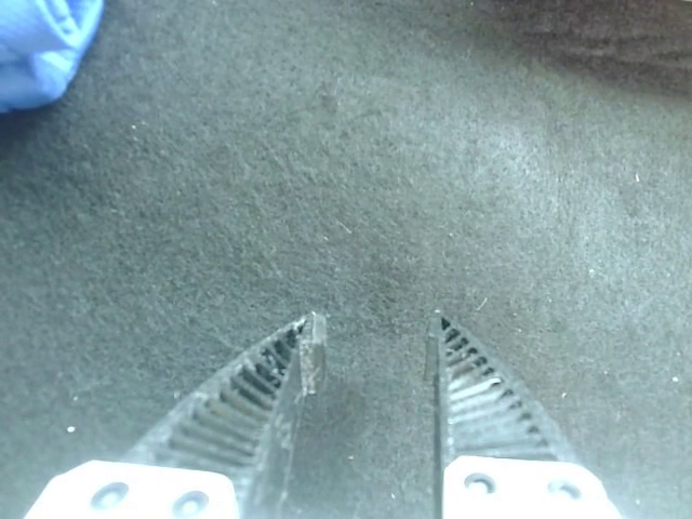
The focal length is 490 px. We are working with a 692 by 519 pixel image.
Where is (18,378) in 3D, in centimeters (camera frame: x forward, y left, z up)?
(12.6, 8.2, -3.3)

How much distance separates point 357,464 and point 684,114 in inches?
5.94

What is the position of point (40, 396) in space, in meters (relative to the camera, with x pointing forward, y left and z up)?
(0.126, 0.077, -0.037)

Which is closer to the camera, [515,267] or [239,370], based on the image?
[239,370]

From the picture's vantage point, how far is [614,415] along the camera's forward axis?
0.14 metres

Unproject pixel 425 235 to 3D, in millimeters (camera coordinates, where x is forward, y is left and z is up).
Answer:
(144, -25, 5)

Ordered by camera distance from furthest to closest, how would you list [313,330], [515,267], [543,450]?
[515,267] → [313,330] → [543,450]

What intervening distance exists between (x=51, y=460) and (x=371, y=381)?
0.277 feet

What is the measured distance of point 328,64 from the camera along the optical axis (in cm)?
14.7

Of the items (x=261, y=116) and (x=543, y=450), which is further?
(x=261, y=116)

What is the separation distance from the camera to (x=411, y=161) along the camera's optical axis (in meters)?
0.15

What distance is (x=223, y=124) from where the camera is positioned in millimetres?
141

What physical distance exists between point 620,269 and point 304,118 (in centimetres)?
10.6

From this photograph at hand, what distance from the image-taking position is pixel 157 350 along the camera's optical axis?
5.15 inches

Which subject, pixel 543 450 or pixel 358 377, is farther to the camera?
pixel 358 377

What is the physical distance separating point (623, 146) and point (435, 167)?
6.2 centimetres

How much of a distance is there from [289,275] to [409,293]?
3.5 cm

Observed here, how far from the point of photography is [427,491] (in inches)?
5.28

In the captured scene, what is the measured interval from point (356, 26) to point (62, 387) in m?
0.13

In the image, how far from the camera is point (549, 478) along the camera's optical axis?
0.08 m

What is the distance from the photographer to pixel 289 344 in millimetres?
114

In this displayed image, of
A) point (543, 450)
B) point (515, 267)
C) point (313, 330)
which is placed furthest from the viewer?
point (515, 267)

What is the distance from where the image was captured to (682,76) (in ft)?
0.53
